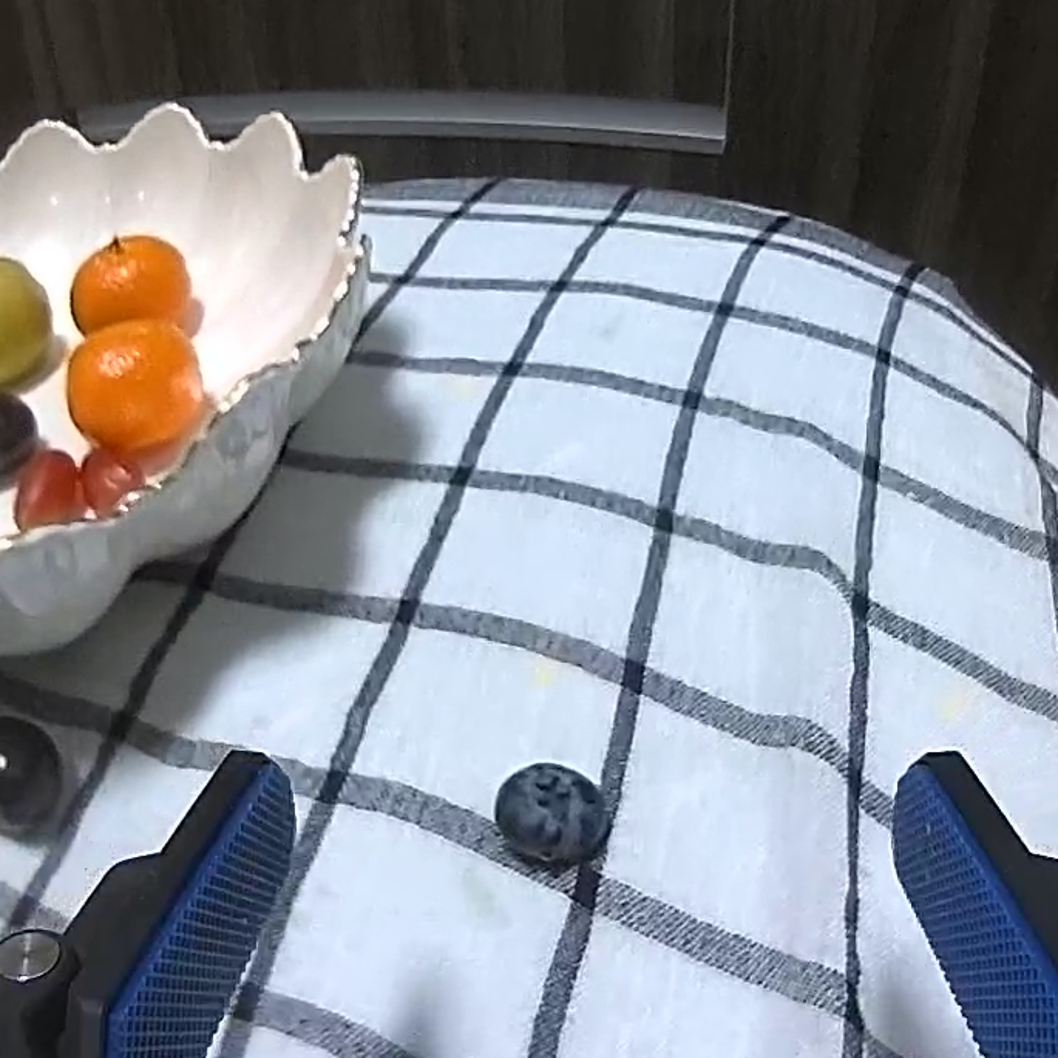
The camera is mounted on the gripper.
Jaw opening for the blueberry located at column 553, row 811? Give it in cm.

2.3

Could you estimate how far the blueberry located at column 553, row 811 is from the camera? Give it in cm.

18.0

